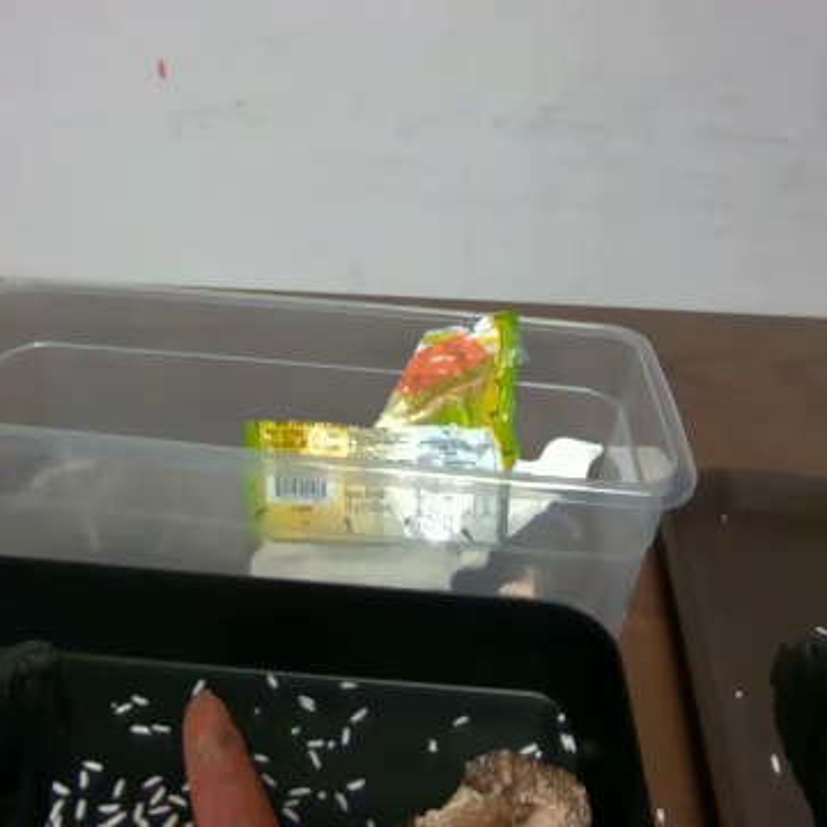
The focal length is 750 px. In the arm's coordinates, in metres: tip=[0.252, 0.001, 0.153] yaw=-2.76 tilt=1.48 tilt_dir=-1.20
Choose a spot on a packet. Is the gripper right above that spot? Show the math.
Packet: pixel (419, 437)
Where the gripper would land: below the picture
Gap right in the picture ≈ 0.002 m
Gap up in the picture ≈ 0.209 m
Picture right, in the arm's axes = (cos(yaw), sin(yaw)) = (cos(-2.76), sin(-2.76)) = (-0.928, -0.372)
Picture up, in the arm's axes = (-sin(yaw), cos(yaw)) = (0.372, -0.928)
Move = gap right × picture right + gap up × picture up = 0.002 × (-0.928, -0.372) + 0.209 × (0.372, -0.928) = (0.076, -0.195) m
Target = tip + move = (0.252, 0.001) + (0.076, -0.195) = (0.328, -0.194) m
Distance to move = √(0.076² + (-0.195)²) = 0.209 m
Lined up (within 0.02 m)? 0.209 ≥ 0.02, so no
